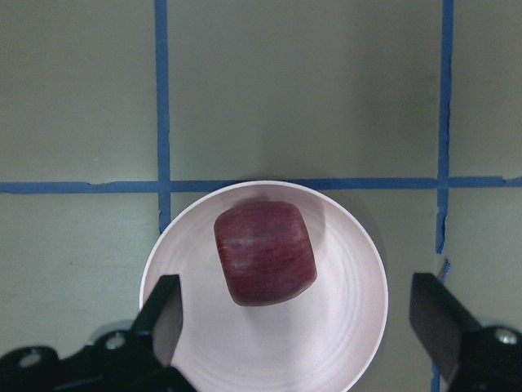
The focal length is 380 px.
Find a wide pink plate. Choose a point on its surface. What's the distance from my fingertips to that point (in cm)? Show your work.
Where the fingertips would meet: pixel (295, 287), depth ≈ 15.9 cm
Wide pink plate: pixel (314, 342), depth ≈ 32.6 cm
Ahead = object depth - fingertip depth = 32.6 - 15.9 = 16.7 cm
Right of the fingertips ≈ 2.9 cm
Down from the fingertips ≈ 8.8 cm
Total distance = sqrt(ahead^2 + right^2 + down^2) = sqrt(16.7^2 + 2.9^2 + 8.8^2) = 19.1 cm
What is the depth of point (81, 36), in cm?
30.5
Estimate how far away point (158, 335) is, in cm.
11.6
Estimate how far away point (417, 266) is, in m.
0.334
